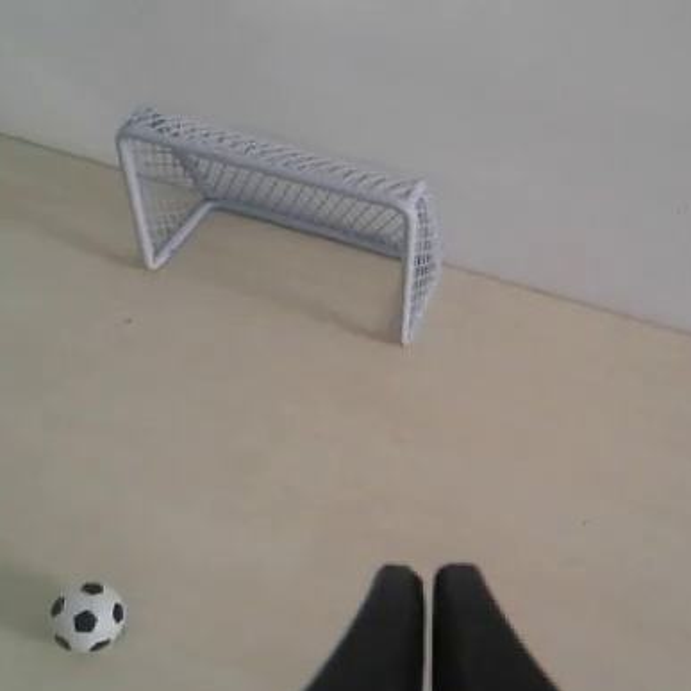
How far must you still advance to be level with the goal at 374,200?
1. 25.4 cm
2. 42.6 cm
2
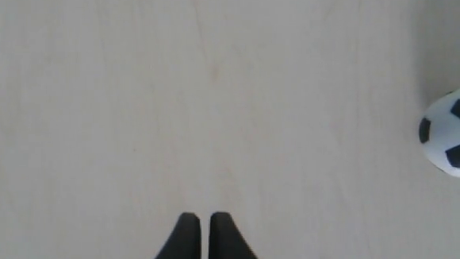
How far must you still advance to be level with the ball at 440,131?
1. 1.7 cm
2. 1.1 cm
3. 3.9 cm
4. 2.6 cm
3
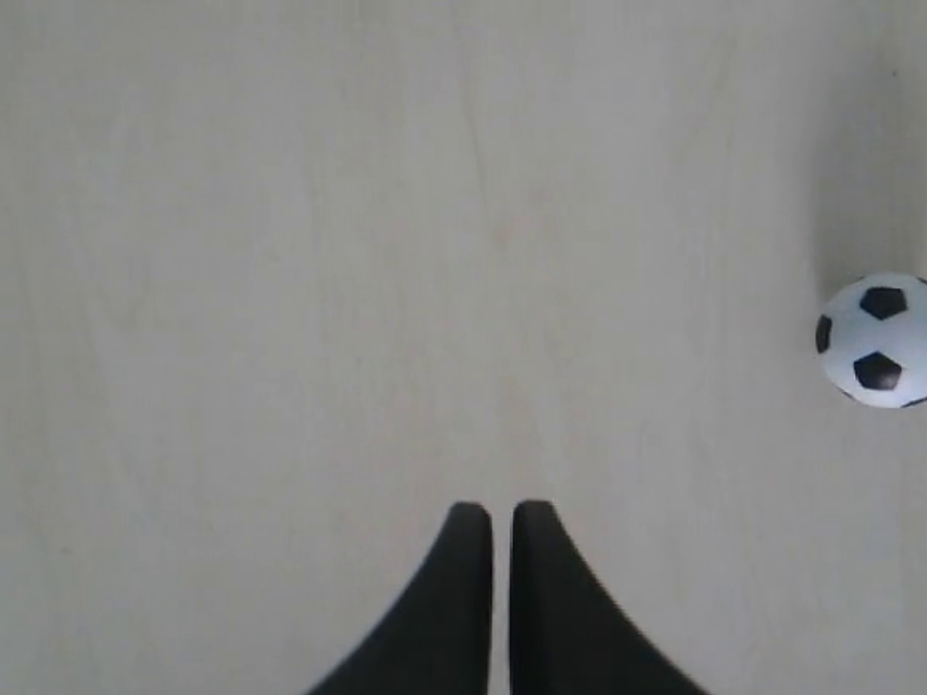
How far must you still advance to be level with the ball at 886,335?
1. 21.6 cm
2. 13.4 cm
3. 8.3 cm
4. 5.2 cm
3
